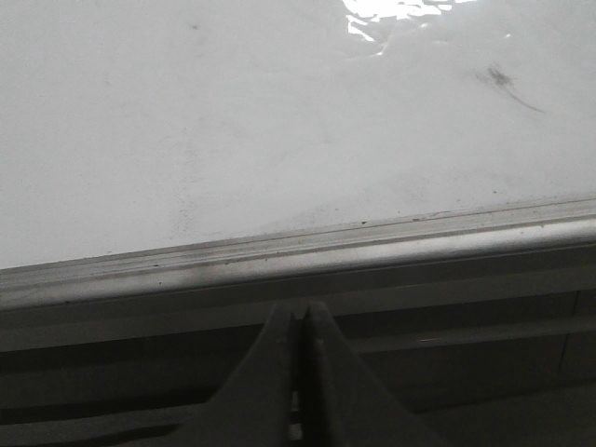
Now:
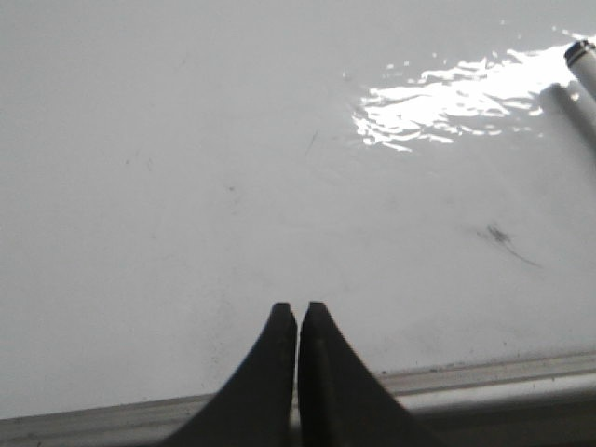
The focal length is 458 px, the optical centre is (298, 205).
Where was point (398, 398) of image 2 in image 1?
[377, 248]
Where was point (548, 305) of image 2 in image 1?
[545, 151]
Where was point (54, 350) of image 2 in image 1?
[6, 204]
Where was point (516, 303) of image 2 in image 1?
[511, 149]
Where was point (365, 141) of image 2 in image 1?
out of view
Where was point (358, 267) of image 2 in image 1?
[340, 114]
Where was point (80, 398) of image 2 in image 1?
[39, 252]
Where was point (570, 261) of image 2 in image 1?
[574, 103]
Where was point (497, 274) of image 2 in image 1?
[493, 118]
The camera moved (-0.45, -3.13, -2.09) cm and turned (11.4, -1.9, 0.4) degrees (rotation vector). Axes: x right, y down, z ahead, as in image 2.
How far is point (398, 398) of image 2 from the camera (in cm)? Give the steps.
In image 1: (377, 248)
Lens distortion: small
With the camera's turn undone = (377, 248) rotated by (-11.4, 1.9, -0.4) degrees = (397, 343)
Disparity in y = 343 - 398 = -55 px
Pixels from centre = 343 - 205 = 138 px
Depth = (focal length * move down - pixels from centre * move ahead) / disparity = (458 * (-3.13) - 138 * (-2.09)) / (-55) = (-1433.54 - (-288.42)) / (-55) = -1145.12 / (-55) = 20.8 cm
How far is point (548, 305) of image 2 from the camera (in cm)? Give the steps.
In image 1: (545, 151)
Lens distortion: small
With the camera's turn undone = (545, 151) rotated by (-11.4, 1.9, -0.4) degrees = (564, 241)
Disparity in y = 241 - 305 = -64 px
Pixels from centre = 241 - 205 = 36 px
Depth = (focal length * move down - pixels from centre * move ahead) / disparity = (458 * (-3.13) - 36 * (-2.09)) / (-64) = (-1433.54 - (-75.24)) / (-64) = -1358.3 / (-64) = 21.2 cm
